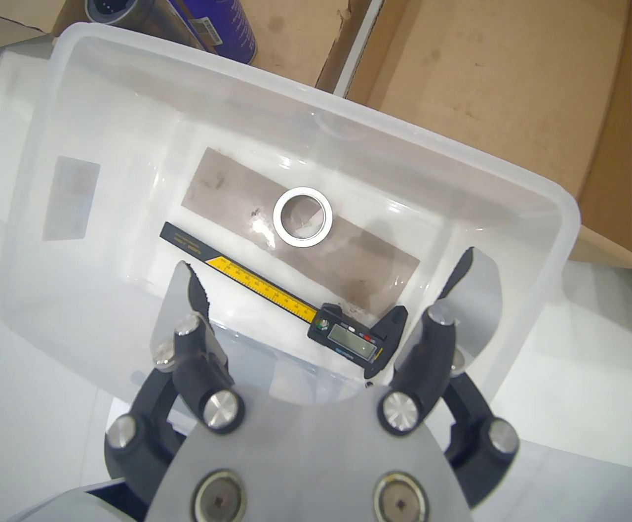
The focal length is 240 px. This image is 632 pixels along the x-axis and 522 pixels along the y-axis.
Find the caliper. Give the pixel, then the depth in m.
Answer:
[296, 309], 0.206 m

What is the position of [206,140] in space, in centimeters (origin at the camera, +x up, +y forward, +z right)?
(10.0, 21.0, -9.9)

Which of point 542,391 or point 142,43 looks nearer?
point 142,43

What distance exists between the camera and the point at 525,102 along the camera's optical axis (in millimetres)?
185

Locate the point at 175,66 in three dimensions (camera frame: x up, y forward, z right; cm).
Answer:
(10.1, 12.3, -7.7)

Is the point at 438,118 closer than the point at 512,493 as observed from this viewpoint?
Yes

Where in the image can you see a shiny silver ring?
[302,217]

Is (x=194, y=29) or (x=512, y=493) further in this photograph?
(x=512, y=493)

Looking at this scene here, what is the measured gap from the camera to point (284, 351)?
0.22 metres

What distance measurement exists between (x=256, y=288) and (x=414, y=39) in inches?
9.94

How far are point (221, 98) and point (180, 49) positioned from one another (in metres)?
0.03

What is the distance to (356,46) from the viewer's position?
0.453ft

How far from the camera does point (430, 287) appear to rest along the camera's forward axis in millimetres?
203

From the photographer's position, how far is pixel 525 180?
0.341 feet

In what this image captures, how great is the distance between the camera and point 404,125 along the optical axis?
108 millimetres

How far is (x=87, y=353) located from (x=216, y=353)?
133 millimetres

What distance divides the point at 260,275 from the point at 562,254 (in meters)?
0.20

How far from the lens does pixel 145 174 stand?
21.9 cm

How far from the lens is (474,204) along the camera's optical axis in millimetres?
147
